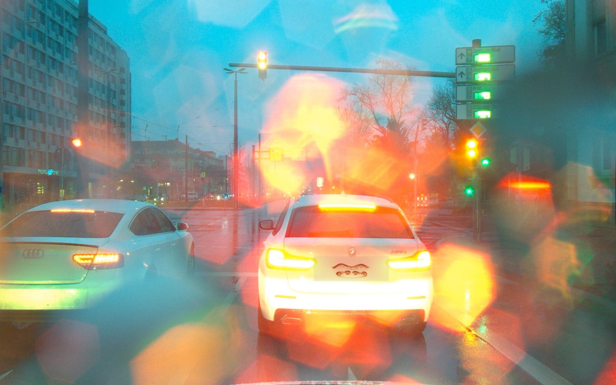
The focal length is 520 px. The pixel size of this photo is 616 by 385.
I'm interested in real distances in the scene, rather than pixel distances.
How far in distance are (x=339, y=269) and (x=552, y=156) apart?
1316 centimetres

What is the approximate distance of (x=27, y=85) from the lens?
2844 inches

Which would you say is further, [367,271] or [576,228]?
[576,228]

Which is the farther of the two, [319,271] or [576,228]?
[576,228]

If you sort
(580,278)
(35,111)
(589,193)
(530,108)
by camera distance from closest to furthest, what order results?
(580,278) < (530,108) < (589,193) < (35,111)

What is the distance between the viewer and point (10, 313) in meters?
4.77

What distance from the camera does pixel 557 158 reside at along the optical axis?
15.8m

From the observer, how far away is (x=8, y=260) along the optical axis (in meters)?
4.95

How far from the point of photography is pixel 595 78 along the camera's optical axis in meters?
16.9

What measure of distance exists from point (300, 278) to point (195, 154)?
44988mm

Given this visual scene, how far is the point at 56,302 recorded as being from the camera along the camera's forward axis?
486 centimetres

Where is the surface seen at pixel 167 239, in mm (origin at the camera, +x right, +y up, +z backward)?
(-1930, -637, -6867)

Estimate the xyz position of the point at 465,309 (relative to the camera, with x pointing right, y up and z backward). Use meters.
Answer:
(1.38, -1.04, -4.72)

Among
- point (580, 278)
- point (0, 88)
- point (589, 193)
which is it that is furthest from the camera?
point (0, 88)

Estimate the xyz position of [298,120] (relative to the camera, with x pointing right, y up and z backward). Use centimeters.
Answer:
(-195, 873, -6898)

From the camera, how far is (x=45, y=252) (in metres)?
4.99

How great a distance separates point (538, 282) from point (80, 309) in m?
7.45

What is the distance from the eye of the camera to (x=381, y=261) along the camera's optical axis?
489cm

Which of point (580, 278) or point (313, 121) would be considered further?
point (313, 121)

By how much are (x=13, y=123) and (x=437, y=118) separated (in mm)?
68634

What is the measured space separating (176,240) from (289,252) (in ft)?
9.54

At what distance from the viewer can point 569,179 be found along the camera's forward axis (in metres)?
15.7

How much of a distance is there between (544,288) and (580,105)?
11647 millimetres
